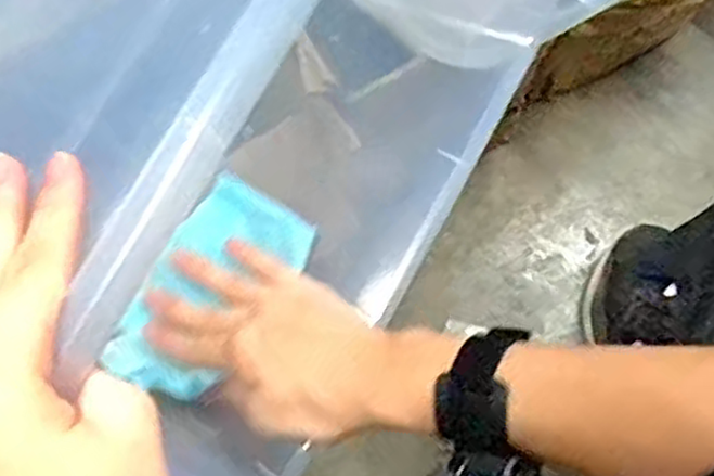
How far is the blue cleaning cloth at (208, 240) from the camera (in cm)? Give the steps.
Edge pixels: (275, 200), (136, 384)
Real size ≈ 14.3 cm
Size in the image = √((275 − 136)² + (384 − 200)²) = 231 px
Focal length ≈ 770 px
Depth = focal length × real size ÷ size in the image = 770 × 14.3 ÷ 231 = 47.7 cm
